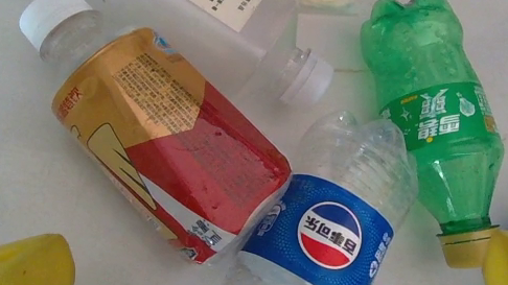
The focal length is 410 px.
### For alignment with the white cap seen at (56,5), how should the TCP move sideways and vertically in the tool frame in cm?
left: 9.3; up: 3.4

### How far ahead of the fingertips is the green bottle, measured along the gripper's pointing direction in cm? Number only.
13.5

### Before grasping the blue label seen at (322,233), should you move the gripper right? (yes/no)
yes

### Tool tip moves 3cm along its heading. Still short of the blue label seen at (322,233) afterwards? (yes/no)
yes

### Compute the lateral displacement of the green bottle from the center of the fingertips. In cm, please.
right: 8.3

### How far must the end effector move forward until its tips are level with the white cap seen at (56,5) in cm? Number only.
10.5

